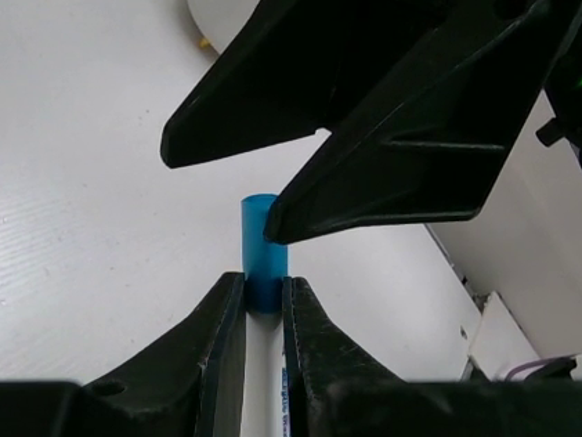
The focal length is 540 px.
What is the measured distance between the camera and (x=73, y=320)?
323 mm

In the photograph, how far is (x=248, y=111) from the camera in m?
0.158

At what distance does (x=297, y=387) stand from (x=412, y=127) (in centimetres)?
9.0

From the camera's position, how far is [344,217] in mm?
142

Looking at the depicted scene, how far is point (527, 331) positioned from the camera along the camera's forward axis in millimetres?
837

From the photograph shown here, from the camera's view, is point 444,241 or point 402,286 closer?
point 402,286

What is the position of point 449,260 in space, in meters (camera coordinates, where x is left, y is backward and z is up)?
(-0.239, -0.815, -0.064)

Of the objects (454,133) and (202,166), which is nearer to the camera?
(454,133)

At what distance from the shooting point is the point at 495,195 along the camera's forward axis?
31.09 inches

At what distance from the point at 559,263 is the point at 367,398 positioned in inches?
33.12

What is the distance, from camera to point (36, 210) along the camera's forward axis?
339mm

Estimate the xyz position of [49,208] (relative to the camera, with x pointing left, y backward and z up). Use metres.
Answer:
(0.156, -0.347, 0.007)

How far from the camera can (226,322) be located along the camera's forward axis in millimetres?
106

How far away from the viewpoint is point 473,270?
2.767 ft

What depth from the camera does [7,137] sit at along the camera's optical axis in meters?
0.348

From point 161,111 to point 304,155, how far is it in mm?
196

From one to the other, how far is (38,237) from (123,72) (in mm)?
186

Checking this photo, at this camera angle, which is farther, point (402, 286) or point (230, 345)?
point (402, 286)

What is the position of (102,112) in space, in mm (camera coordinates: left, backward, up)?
(147, -421, 82)

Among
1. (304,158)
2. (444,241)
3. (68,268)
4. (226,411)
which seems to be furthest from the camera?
(444,241)

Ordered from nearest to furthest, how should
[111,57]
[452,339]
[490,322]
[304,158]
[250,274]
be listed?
[250,274], [111,57], [304,158], [452,339], [490,322]

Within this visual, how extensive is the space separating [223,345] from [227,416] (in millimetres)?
15
